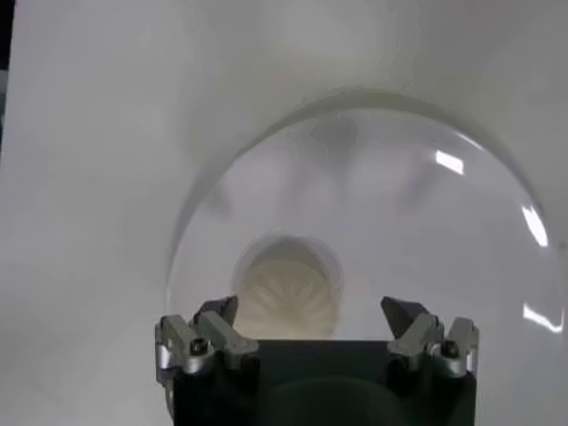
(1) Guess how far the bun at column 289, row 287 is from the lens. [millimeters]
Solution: 304 millimeters
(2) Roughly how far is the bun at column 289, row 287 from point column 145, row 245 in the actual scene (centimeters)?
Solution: 12.0 centimeters
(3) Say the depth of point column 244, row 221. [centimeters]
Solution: 29.6 centimeters
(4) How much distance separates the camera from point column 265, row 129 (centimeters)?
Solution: 30.7 centimeters
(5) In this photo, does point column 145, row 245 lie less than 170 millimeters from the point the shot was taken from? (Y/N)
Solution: N
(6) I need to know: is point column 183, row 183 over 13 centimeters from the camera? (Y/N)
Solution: Y
